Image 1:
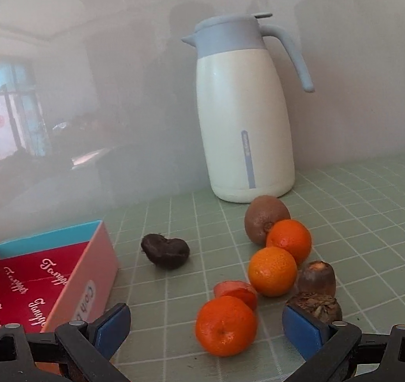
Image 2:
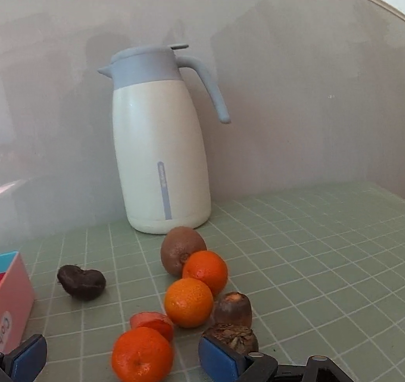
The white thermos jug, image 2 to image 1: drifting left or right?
Right.

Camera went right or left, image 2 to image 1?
Left.

